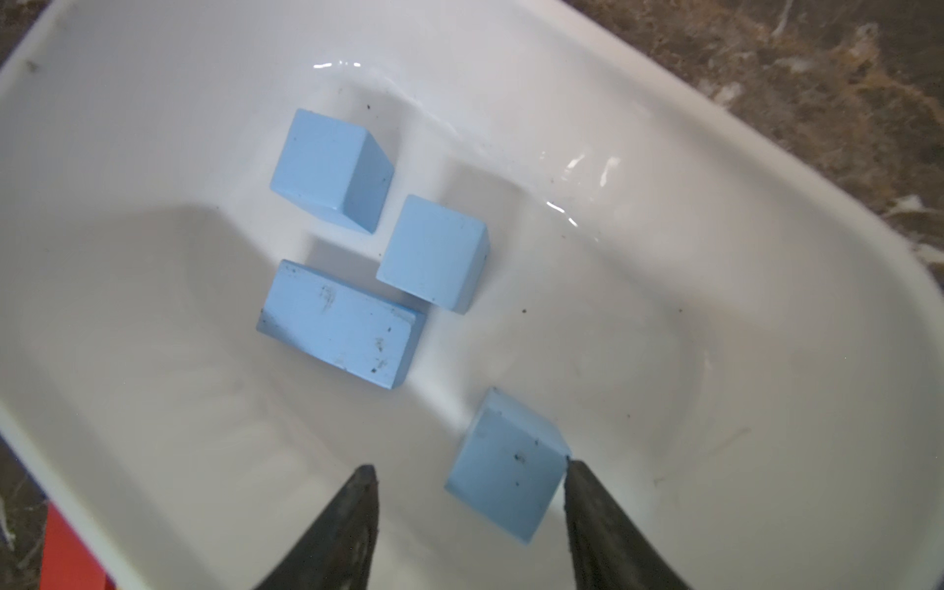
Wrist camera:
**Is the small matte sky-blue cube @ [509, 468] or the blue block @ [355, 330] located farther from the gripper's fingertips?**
The blue block.

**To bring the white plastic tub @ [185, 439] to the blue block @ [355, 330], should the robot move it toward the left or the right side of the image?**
Right.

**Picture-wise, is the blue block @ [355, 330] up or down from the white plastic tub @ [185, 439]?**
Up.

